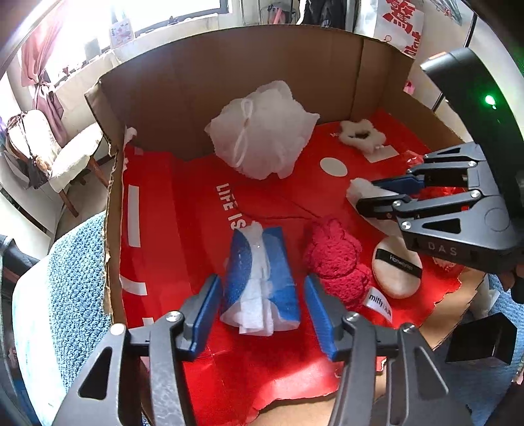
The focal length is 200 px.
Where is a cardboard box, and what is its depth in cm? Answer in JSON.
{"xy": [168, 92], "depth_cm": 13.4}
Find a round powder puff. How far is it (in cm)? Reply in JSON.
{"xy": [399, 284], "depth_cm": 12.5}
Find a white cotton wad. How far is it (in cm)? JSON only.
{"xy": [261, 302], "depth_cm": 11.7}
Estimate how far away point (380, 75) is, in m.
0.181
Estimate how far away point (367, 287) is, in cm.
11.1
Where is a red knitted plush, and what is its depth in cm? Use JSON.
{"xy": [331, 255], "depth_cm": 12.1}
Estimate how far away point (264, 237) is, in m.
0.140
